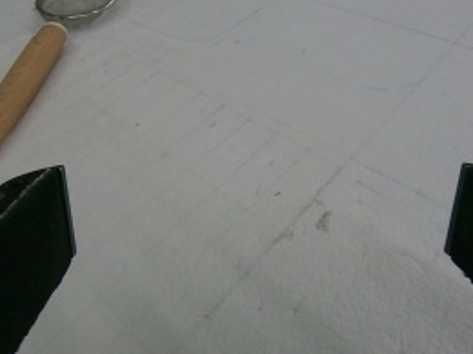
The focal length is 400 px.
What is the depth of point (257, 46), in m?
0.27
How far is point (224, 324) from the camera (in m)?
0.15
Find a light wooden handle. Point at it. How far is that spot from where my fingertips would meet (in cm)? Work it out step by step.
Where the fingertips would meet: at (247, 186), depth ≈ 11.2 cm
Light wooden handle: at (8, 104), depth ≈ 23.5 cm
Ahead = object depth - fingertip depth = 23.5 - 11.2 = 12.3 cm
Right of the fingertips ≈ -13.3 cm
Down from the fingertips ≈ -4.2 cm
Distance = √(ahead² + right² + down²) = √(12.3² + (-13.3)² + (-4.2)²) = 18.6 cm
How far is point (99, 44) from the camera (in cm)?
29.6
